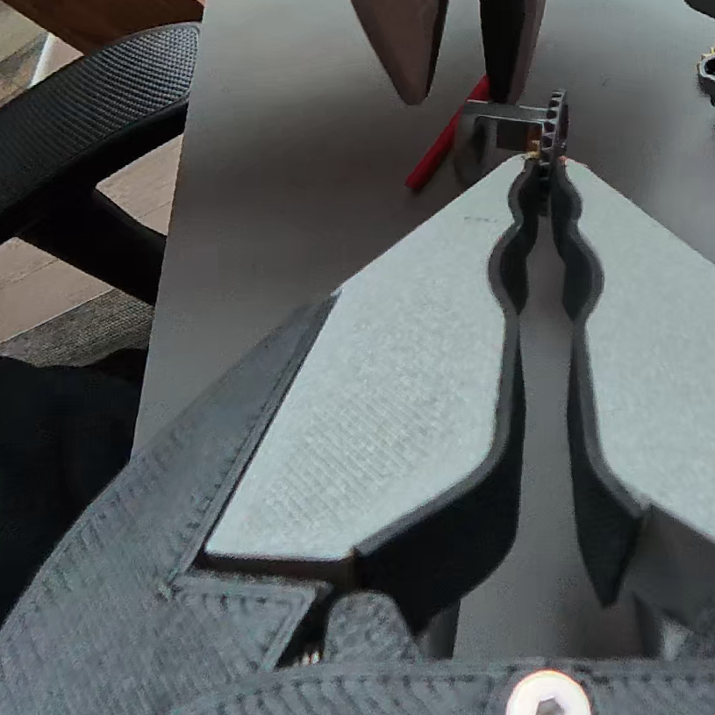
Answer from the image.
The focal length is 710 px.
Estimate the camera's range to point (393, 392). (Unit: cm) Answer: 8.5
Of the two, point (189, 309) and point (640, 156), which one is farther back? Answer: point (189, 309)
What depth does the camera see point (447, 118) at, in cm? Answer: 22.1
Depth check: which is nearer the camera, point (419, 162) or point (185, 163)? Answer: point (419, 162)
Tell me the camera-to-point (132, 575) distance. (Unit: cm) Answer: 7.4
